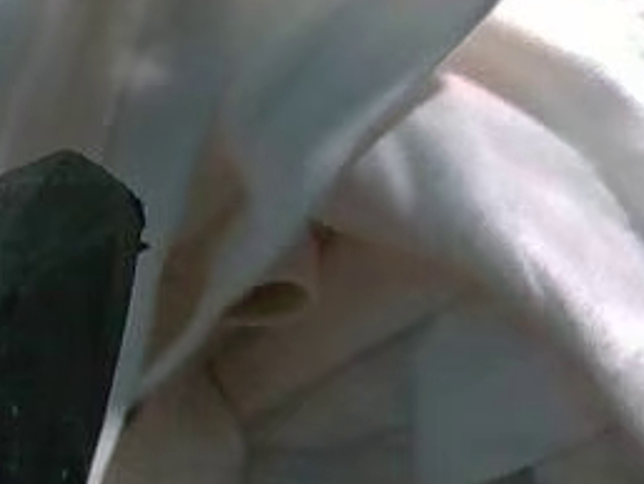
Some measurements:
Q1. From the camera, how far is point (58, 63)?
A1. ~14.5cm

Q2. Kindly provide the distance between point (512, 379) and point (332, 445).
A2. ~3.8cm

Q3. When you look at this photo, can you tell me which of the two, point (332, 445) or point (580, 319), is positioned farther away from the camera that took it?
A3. point (332, 445)

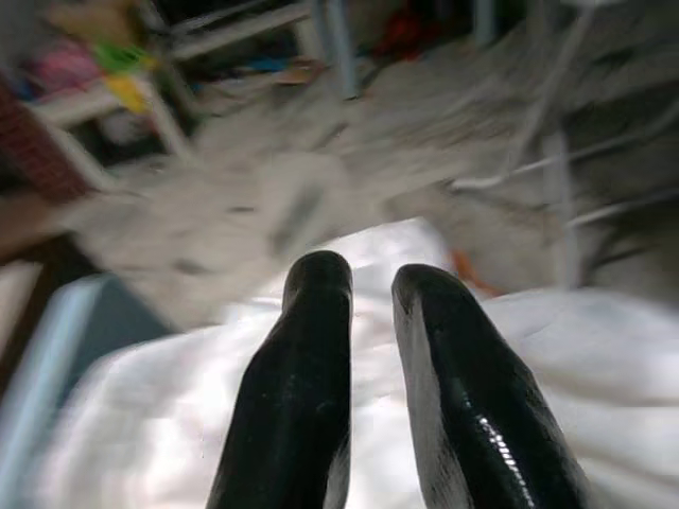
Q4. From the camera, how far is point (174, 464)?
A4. ~19.5cm

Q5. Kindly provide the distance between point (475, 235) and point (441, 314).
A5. ~104.9cm

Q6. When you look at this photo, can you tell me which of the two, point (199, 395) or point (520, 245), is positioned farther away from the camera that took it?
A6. point (520, 245)

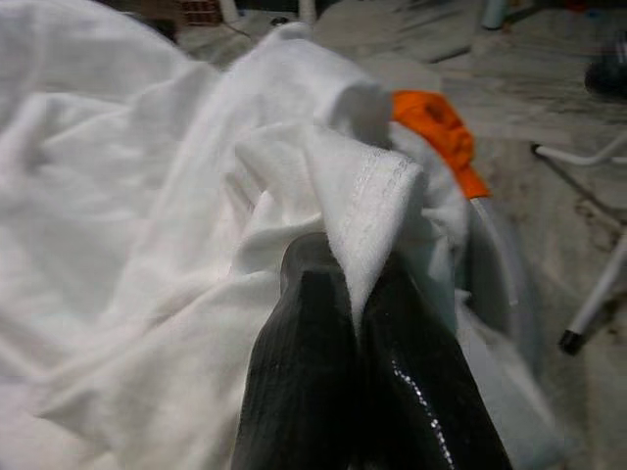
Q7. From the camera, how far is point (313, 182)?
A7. ~9.3cm

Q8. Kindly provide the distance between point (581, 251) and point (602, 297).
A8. ~16.0cm

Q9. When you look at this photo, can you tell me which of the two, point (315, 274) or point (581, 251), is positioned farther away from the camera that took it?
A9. point (581, 251)

